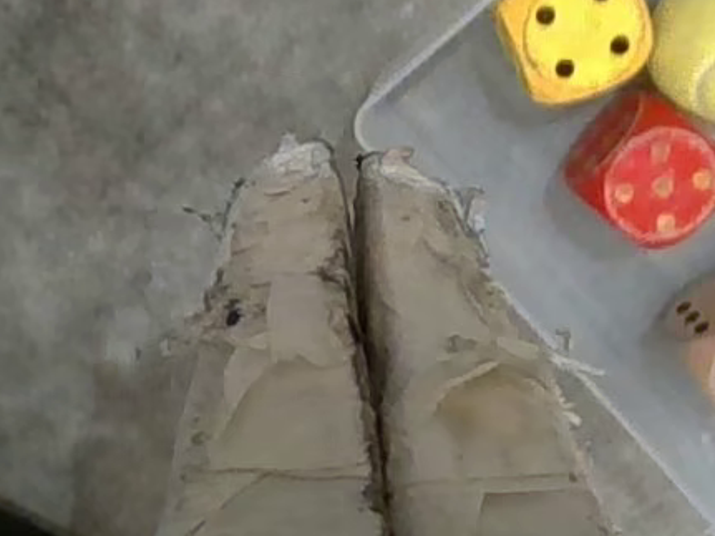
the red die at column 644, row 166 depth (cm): 40
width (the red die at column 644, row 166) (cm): 6
